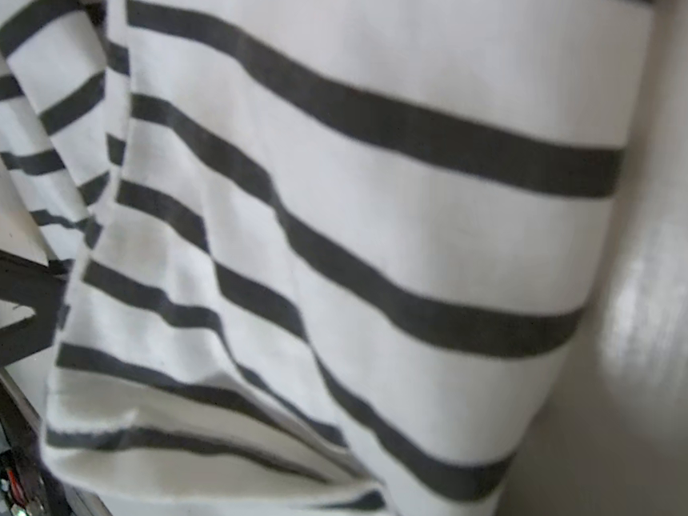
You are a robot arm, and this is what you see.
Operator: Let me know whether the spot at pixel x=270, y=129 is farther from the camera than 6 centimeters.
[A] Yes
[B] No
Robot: A
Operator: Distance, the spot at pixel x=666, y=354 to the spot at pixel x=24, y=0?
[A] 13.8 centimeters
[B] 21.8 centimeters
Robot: A
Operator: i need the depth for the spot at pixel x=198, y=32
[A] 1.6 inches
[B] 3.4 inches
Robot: B
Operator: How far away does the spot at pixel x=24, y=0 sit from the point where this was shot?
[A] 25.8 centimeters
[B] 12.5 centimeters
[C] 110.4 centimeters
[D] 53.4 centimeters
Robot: B
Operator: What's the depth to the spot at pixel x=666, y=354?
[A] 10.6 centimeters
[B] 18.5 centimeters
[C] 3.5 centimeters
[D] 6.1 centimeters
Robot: D
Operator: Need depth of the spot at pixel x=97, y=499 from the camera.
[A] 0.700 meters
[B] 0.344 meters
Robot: B
